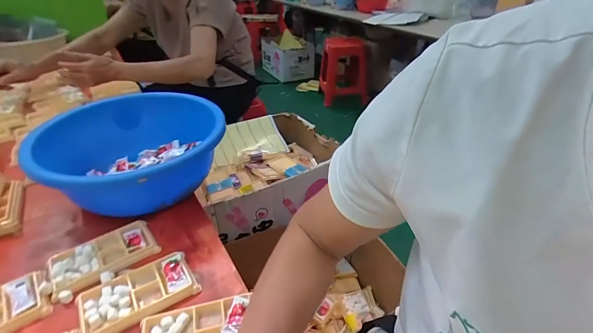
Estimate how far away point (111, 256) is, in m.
0.454
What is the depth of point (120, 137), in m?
0.526
